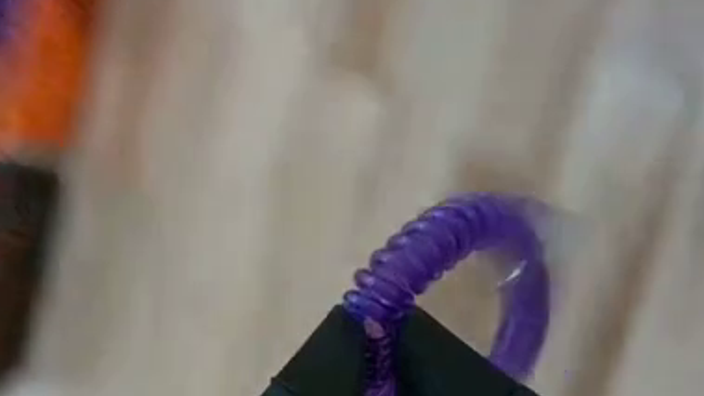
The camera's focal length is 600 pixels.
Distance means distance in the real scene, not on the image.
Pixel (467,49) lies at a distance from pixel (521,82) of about 1.1 inches.
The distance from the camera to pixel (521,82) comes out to 10.2 inches.
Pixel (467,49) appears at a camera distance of 10.5 inches.
